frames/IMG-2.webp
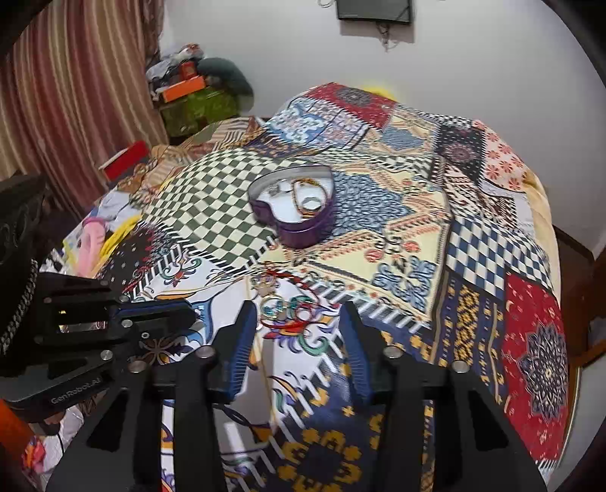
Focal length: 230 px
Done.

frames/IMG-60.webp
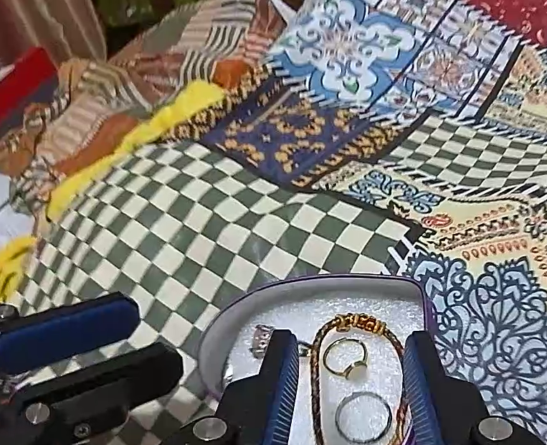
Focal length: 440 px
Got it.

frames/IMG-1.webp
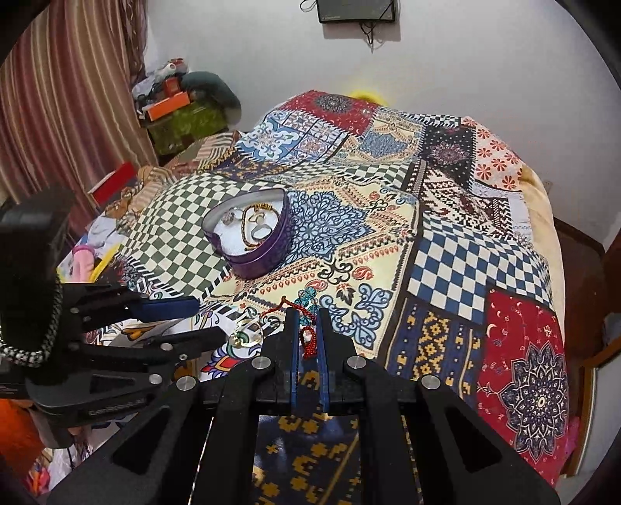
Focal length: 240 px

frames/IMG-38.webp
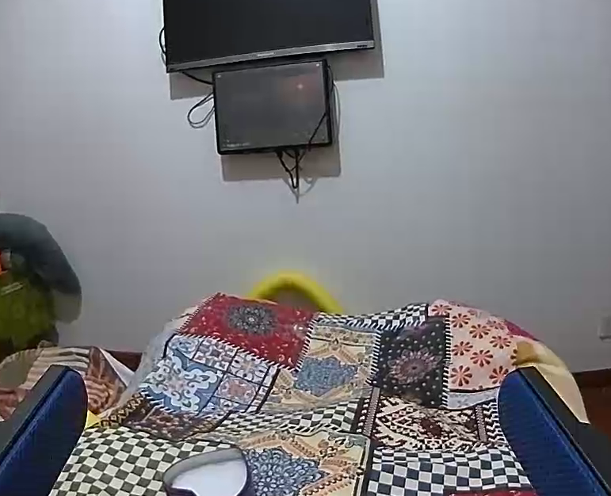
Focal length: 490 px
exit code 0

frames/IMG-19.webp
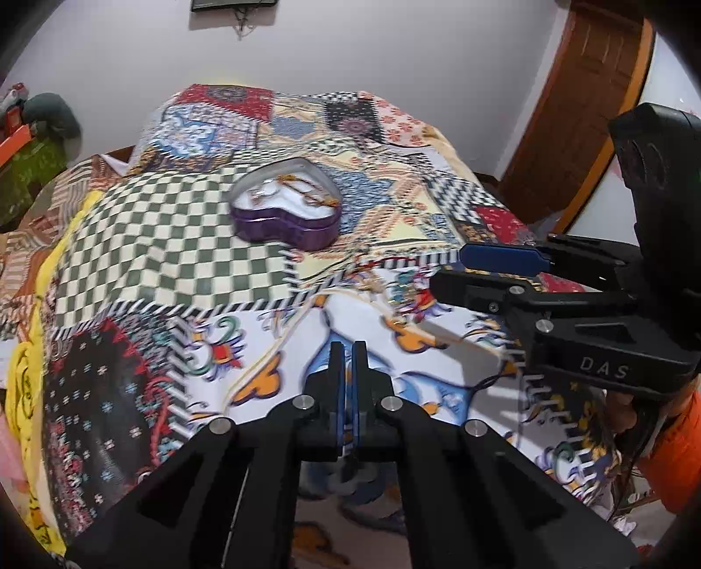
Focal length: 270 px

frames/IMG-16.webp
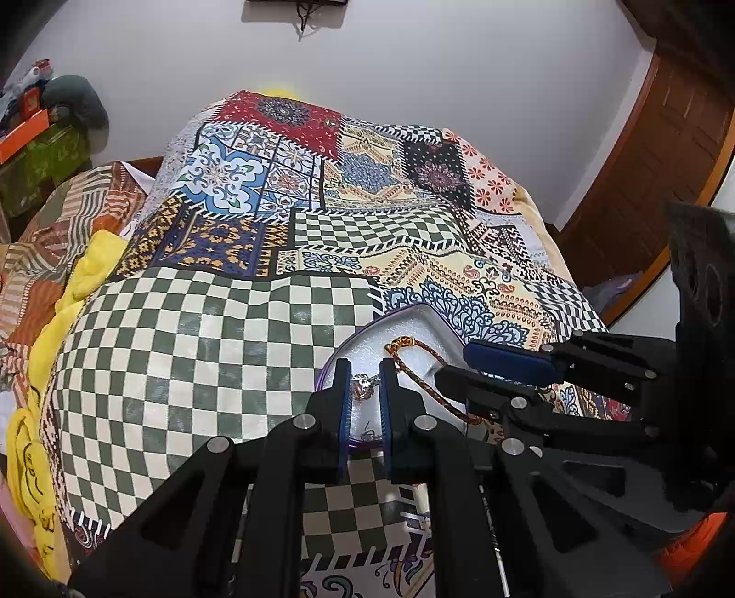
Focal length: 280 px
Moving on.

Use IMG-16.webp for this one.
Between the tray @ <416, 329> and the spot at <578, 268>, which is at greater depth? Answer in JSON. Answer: {"value": "spot at <578, 268>"}
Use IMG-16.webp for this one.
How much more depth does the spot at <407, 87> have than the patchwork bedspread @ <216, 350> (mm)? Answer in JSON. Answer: {"value_mm": 879}
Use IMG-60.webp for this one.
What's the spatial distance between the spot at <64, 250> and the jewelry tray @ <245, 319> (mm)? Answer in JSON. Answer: {"value_mm": 163}
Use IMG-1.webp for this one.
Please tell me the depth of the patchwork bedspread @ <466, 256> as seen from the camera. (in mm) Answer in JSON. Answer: {"value_mm": 202}
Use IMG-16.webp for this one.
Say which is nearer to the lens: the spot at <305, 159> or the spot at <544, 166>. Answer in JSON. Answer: {"value": "spot at <305, 159>"}
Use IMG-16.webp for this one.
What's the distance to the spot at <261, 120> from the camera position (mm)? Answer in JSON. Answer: {"value_mm": 389}
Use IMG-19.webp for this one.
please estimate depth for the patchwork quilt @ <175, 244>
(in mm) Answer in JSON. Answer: {"value_mm": 195}
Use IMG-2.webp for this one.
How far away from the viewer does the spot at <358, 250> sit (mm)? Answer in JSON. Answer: {"value_mm": 189}
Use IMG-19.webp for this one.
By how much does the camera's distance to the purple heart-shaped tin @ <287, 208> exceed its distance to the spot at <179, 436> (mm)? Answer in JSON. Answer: {"value_mm": 107}
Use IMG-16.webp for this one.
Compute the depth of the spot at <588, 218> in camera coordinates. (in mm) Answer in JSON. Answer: {"value_mm": 1524}
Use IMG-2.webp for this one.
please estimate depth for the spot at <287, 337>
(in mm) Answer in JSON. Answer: {"value_mm": 146}
